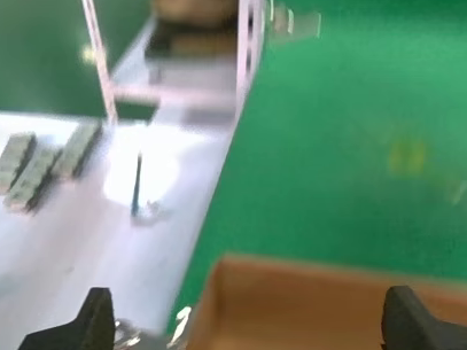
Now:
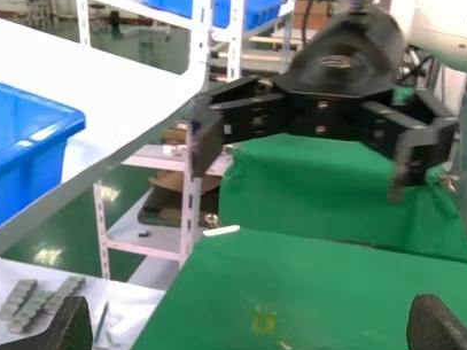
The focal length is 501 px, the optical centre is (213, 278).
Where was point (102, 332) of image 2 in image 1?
[142, 197]
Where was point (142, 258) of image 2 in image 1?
[155, 109]
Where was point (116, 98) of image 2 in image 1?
out of view
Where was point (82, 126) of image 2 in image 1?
out of view
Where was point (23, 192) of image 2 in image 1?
out of view
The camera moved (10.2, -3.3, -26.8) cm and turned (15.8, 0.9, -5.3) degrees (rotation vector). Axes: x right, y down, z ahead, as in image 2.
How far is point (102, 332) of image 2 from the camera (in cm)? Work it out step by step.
Same point in image 1: (142, 197)
Lens distortion: small
Corrected for the turn = (142, 197) rotated by (-15.8, -0.9, 5.3) degrees = (136, 329)
Parallax in x = 136 - 102 = 34 px
Pixels from centre = 136 - 213 = -77 px
Depth = (focal length * move right - pixels from centre * move ahead) / parallax = (501 * 10.2 - (-77) * (-26.8)) / 34 = (5110.2 - 2063.6) / 34 = 3046.6 / 34 = 89.6 cm
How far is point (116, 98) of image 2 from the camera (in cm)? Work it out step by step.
Same point in image 1: out of view, so can't triangulate
Depth by eye: about 65.2 cm
